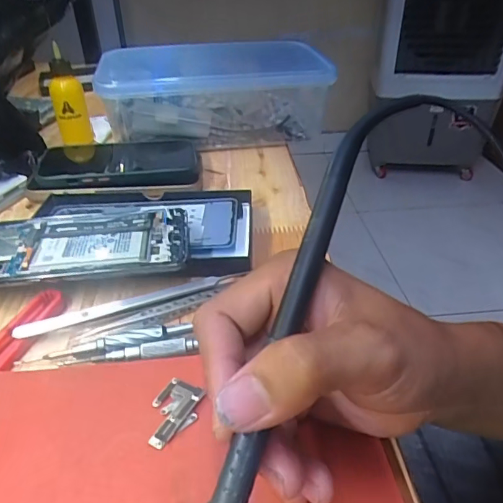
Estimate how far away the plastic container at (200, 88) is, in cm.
52.7
